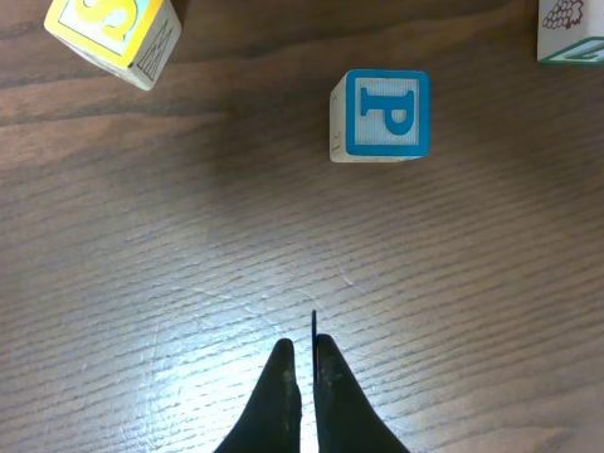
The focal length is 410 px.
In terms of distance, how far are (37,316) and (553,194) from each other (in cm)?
22.6

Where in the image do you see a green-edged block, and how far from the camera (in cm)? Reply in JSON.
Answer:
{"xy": [602, 25], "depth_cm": 14.6}

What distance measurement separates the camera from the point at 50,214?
0.525ft

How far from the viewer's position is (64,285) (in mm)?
162

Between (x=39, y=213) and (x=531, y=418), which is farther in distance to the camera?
(x=531, y=418)

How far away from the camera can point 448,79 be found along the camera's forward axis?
0.569ft

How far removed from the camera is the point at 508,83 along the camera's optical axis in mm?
176

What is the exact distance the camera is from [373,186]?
6.82 inches

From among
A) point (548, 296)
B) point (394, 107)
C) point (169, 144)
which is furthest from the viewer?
point (548, 296)

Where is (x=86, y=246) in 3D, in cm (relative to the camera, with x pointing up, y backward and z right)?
(-0.8, -16.2, -8.7)

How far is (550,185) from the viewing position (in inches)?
7.16

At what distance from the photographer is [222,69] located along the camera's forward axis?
163 millimetres

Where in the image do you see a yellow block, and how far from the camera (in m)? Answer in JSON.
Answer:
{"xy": [112, 30], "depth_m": 0.129}

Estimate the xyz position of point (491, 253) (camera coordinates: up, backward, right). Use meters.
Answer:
(-0.012, -0.181, 0.084)

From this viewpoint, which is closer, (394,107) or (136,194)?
(394,107)

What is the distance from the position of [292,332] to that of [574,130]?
153 mm

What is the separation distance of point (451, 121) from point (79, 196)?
0.156m

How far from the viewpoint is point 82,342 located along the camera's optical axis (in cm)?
16.5

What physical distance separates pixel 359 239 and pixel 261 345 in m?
0.061
